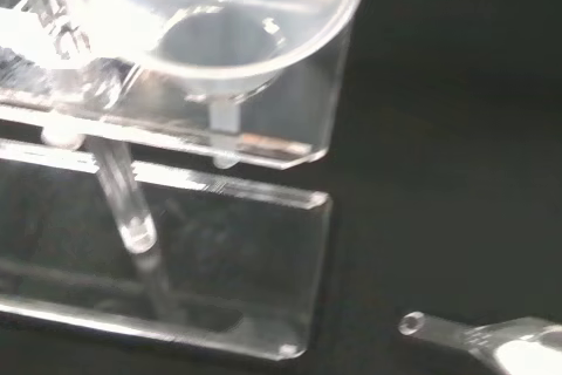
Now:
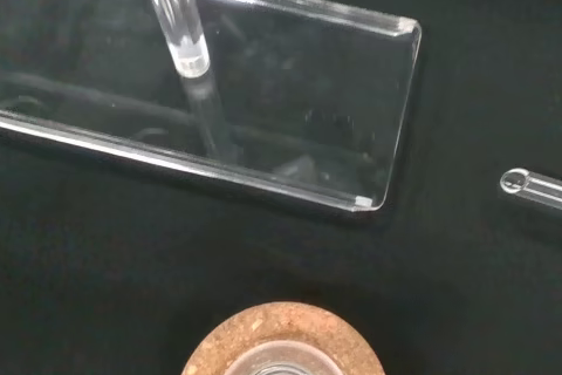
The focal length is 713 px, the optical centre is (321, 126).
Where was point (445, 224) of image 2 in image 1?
[357, 366]
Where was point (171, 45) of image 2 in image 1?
[122, 226]
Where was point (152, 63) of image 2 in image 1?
[106, 243]
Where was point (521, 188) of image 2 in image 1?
[416, 329]
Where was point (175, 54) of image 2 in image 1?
[125, 234]
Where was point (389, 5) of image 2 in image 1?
[308, 181]
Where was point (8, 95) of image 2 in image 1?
out of view
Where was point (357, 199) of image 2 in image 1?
[281, 349]
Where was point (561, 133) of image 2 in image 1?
[449, 280]
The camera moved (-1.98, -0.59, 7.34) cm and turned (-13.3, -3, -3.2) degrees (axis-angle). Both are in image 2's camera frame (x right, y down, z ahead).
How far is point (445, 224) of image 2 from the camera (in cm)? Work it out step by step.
In image 1: (357, 366)
Lens distortion: small
With the camera's turn undone = (357, 366) rotated by (13.3, 3, 3.2) degrees = (384, 195)
Parallax in x = 384 - 445 = -61 px
Pixels from centre = 384 - 321 = 63 px
Depth = (focal length * move right - pixels from centre * move ahead) / parallax = (713 * (-1.98) - 63 * 7.34) / (-61) = (-1411.74 - 462.42) / (-61) = -1874.16 / (-61) = 30.7 cm
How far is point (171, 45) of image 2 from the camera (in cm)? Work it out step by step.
In image 1: (122, 226)
Lens distortion: small
With the camera's turn undone = (122, 226) rotated by (13.3, 3, 3.2) degrees = (162, 49)
Parallax in x = 162 - 171 = -9 px, too small to triangulate
Depth ≈ 30.2 cm
